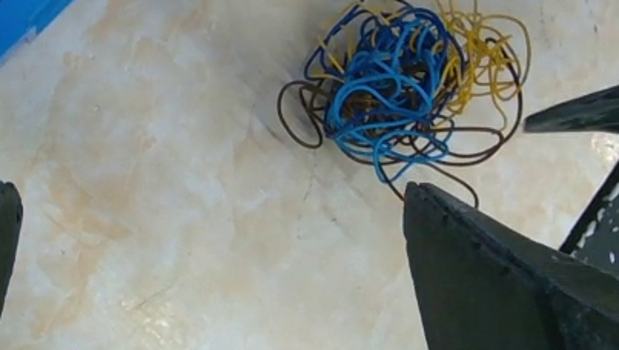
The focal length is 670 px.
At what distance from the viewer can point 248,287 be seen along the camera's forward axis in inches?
12.97

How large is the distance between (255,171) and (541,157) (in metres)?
0.180

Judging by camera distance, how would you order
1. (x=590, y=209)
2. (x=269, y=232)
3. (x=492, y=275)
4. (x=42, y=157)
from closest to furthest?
(x=492, y=275)
(x=42, y=157)
(x=269, y=232)
(x=590, y=209)

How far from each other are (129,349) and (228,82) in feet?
0.442

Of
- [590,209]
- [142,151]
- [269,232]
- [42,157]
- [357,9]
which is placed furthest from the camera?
[590,209]

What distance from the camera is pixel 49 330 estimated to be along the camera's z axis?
0.943 ft

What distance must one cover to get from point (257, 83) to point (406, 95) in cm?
7.5

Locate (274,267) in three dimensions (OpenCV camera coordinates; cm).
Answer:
(-1.9, 4.5, 33.6)

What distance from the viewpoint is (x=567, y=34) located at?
423 millimetres

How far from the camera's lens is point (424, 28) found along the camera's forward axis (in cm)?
30.6

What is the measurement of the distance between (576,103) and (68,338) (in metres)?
0.232

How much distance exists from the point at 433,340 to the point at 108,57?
21.8cm

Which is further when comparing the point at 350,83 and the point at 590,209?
the point at 590,209

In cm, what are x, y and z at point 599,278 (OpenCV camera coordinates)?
(4.0, 1.4, 10.2)

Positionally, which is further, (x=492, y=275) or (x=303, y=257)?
(x=303, y=257)

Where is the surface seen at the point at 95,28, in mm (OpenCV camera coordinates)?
(-100, -69, 296)

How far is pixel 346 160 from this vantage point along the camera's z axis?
1.163 ft

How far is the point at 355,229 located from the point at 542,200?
4.90 inches

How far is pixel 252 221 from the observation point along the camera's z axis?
33.1 cm

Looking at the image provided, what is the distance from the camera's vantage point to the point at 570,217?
42.0cm

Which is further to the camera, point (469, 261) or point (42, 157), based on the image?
point (42, 157)

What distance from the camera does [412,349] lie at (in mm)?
370

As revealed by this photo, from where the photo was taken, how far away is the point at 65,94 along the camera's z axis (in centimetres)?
29.0
